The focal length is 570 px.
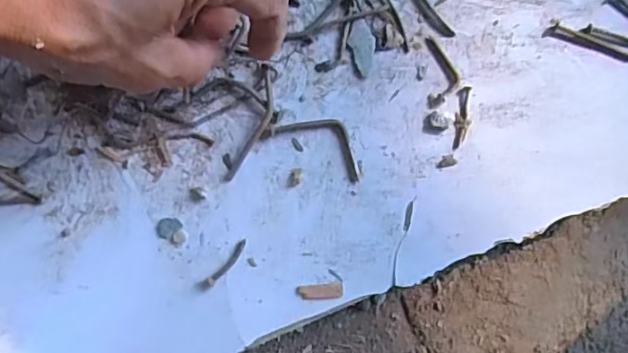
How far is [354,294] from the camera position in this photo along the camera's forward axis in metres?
0.319

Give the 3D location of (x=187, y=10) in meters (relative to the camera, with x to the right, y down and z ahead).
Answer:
(-0.052, -0.068, 0.232)

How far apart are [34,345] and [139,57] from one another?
0.588ft

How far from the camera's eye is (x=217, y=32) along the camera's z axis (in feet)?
0.984

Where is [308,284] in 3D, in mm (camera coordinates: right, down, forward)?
(-3, 61, 320)

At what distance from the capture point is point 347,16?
333 millimetres

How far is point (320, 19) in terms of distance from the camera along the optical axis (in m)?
0.333

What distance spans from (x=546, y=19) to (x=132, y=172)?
0.255 meters

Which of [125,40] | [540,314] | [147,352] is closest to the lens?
[125,40]

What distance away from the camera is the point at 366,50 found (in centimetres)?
33.1

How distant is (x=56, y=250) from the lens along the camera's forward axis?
0.313 m

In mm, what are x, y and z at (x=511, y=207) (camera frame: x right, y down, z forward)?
(112, 18, 323)

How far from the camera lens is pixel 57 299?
1.022 feet

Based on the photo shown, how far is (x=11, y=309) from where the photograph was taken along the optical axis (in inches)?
12.18

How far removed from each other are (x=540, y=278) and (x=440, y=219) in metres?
0.090

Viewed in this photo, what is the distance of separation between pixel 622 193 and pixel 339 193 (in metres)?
0.158

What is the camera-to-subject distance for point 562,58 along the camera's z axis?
0.332 m

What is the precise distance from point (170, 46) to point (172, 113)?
8.6 cm

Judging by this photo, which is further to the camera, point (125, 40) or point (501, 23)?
point (501, 23)

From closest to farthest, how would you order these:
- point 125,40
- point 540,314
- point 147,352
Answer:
point 125,40, point 147,352, point 540,314

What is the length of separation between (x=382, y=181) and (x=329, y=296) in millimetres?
71

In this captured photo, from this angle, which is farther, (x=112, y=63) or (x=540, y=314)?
(x=540, y=314)
